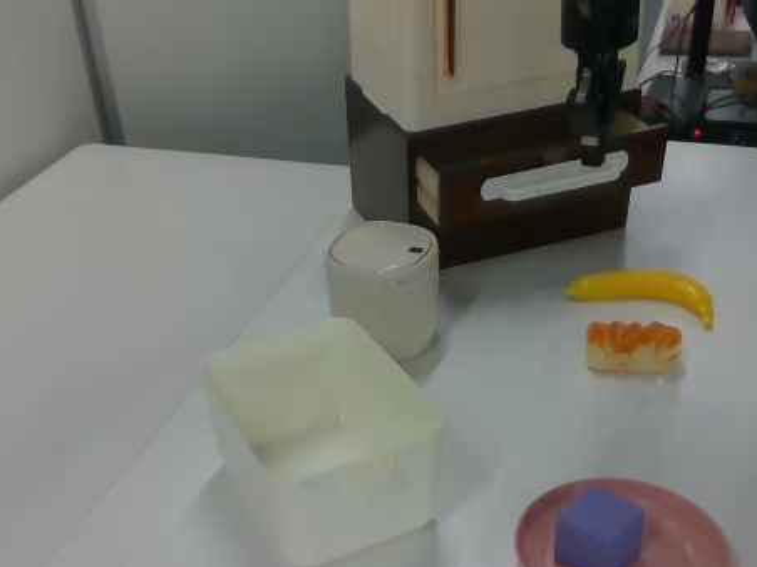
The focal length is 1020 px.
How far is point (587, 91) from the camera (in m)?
1.003
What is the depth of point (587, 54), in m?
0.994
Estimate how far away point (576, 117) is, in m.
1.024
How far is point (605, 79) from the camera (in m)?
1.018
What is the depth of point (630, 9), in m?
0.972
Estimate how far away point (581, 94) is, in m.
1.003
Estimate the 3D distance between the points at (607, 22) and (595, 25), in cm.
1.1
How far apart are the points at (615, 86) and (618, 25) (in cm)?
7.9
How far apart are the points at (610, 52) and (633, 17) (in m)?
0.038
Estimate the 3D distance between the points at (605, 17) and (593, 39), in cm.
2.2
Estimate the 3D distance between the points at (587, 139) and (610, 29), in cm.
12.4
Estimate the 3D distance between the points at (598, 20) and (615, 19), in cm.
1.6
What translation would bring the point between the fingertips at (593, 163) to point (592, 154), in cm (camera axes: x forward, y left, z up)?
-1.7, 0.6, 0.5
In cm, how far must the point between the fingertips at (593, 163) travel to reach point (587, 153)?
2.2
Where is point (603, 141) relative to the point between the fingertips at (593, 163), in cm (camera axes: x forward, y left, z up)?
-2.6, -0.4, 1.7
